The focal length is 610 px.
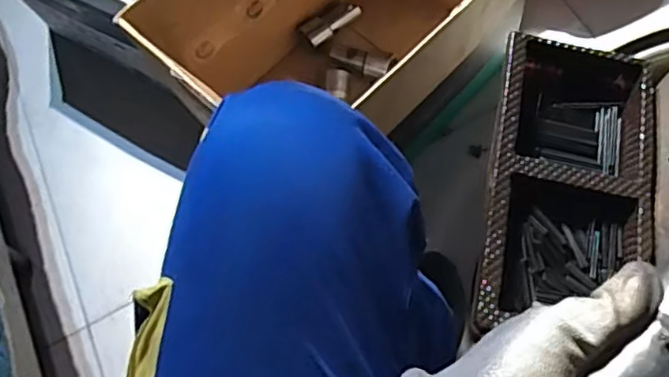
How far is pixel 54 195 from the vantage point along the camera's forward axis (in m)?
0.873

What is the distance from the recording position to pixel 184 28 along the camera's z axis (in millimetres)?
667

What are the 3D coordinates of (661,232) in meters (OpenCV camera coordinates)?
(0.237, 0.032, 0.422)

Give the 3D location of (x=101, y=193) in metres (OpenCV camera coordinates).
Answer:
(-0.309, 0.001, 0.884)

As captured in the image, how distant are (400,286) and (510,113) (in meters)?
0.152

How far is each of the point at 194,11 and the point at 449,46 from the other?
276mm

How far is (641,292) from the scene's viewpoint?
271 millimetres

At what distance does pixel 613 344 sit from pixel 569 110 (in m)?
0.245

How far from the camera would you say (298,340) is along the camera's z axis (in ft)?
1.137

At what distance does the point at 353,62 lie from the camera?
2.728 ft

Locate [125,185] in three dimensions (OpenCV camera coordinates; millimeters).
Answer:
(-279, -10, 887)

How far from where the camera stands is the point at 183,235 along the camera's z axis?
1.201ft

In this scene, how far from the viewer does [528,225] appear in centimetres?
42.9

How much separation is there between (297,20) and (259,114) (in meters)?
0.505

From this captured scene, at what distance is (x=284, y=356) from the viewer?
1.139 ft

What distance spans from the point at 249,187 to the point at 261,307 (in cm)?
6.6

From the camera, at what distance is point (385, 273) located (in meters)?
0.352

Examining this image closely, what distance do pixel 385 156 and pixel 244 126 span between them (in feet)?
0.278
